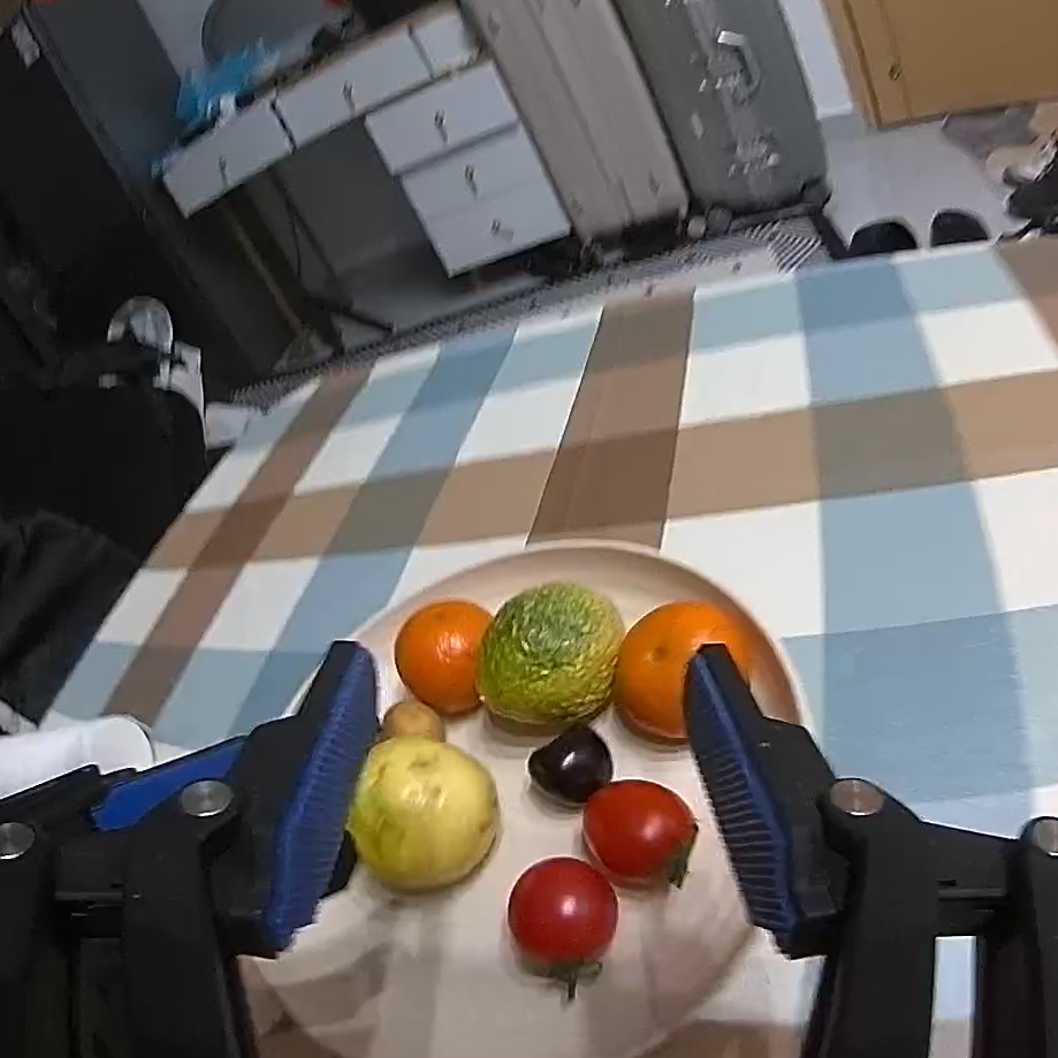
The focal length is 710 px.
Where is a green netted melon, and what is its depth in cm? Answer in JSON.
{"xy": [549, 655], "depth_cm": 22.2}
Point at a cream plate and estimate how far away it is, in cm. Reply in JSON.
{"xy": [451, 1029], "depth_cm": 16.9}
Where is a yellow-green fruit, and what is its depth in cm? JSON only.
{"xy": [423, 816], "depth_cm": 19.5}
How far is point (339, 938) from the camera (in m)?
0.206
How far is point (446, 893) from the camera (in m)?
0.212
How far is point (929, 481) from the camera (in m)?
0.260
